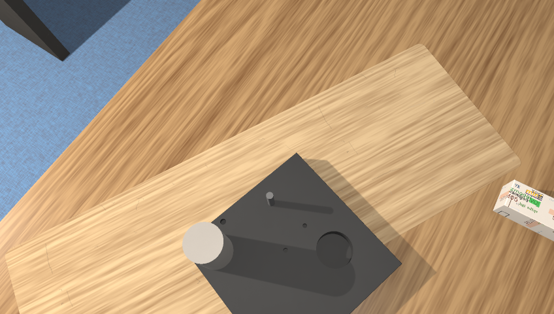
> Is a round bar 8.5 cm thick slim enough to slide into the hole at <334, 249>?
no
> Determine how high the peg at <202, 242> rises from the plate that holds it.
6.4 cm
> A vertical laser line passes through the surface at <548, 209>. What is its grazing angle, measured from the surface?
90 degrees
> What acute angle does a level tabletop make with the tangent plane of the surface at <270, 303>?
0 degrees
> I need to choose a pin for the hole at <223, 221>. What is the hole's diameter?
0.7 cm
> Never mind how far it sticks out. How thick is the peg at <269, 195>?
0.8 cm
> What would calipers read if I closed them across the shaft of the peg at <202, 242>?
4.1 cm
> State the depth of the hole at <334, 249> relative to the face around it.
1.7 cm
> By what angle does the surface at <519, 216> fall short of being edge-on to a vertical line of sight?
1 degree
